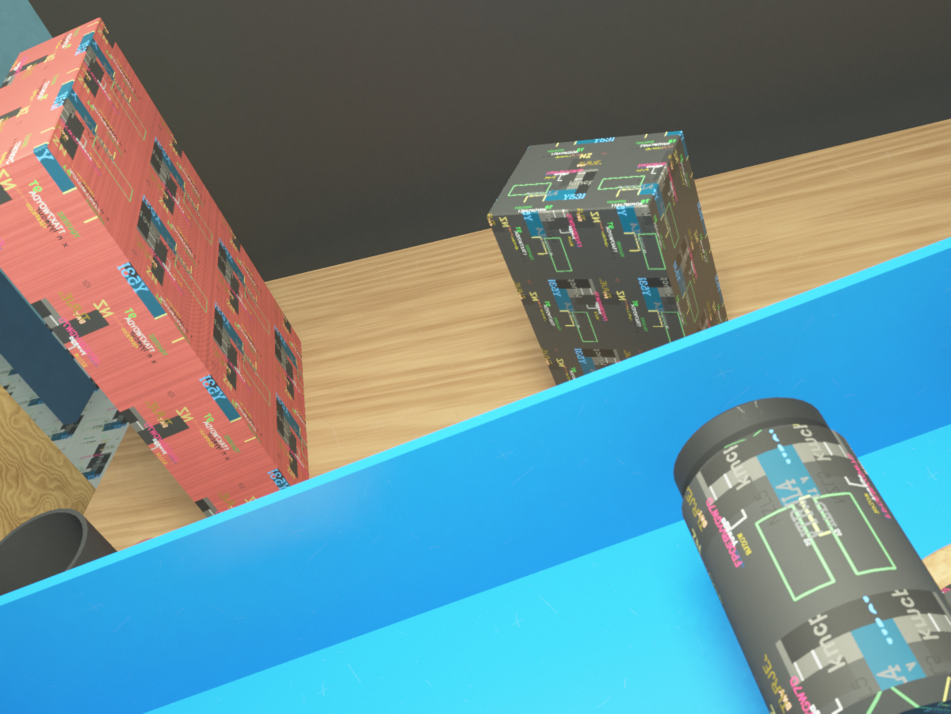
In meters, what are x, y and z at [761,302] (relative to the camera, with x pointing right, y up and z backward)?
(0.189, 0.036, -0.635)

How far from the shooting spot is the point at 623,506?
20.16 inches

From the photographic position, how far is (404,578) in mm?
521

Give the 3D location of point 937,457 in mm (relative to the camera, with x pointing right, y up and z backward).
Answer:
(239, -52, -499)

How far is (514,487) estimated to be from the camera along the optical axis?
49.1 cm

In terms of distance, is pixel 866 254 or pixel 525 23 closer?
pixel 866 254

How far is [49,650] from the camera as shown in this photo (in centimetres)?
51.3

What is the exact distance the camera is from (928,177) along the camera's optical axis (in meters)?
0.67

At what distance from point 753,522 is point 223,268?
42.9 centimetres

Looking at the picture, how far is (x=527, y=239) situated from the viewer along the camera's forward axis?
52.3cm

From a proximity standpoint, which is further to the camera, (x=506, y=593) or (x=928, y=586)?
(x=506, y=593)

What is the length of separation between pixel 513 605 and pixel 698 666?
107 mm

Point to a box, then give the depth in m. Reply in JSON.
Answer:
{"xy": [607, 249], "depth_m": 0.506}

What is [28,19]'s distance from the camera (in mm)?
2330

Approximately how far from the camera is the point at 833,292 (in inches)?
17.52

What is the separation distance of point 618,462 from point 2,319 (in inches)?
78.00

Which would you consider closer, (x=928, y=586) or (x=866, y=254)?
(x=928, y=586)

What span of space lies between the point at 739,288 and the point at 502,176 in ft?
0.91
